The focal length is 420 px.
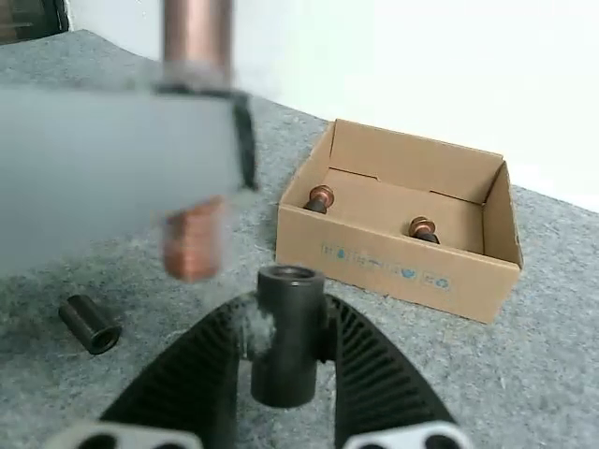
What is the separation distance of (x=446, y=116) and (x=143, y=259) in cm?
31.9

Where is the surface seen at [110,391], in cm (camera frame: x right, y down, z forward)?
(-9.9, 8.3, 21.2)

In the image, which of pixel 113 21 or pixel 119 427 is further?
pixel 113 21

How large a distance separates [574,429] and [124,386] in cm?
23.7

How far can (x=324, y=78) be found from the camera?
477 mm

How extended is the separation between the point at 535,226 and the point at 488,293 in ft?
0.496

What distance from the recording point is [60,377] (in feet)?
0.705

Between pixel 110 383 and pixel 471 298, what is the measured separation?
0.211 metres

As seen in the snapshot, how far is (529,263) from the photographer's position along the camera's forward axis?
1.090 feet

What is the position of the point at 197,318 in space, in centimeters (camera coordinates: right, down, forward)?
(-6.7, 5.6, 25.2)

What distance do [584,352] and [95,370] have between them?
11.37 inches

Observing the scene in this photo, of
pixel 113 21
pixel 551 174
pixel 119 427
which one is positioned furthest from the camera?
pixel 113 21

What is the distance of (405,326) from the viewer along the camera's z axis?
0.872ft

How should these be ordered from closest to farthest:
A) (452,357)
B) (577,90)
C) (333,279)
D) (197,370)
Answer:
(197,370) < (452,357) < (333,279) < (577,90)

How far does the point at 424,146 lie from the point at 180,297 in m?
0.239

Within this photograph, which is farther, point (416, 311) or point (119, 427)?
point (416, 311)

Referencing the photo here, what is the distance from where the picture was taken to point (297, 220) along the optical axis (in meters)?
0.268

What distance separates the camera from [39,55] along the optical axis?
55.0 cm

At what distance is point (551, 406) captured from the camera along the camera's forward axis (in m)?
0.234

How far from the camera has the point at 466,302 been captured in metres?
0.268

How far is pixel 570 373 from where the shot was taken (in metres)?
0.253

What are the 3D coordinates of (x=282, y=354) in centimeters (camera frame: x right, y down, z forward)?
(-0.7, 3.4, 11.0)

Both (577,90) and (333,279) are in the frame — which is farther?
(577,90)
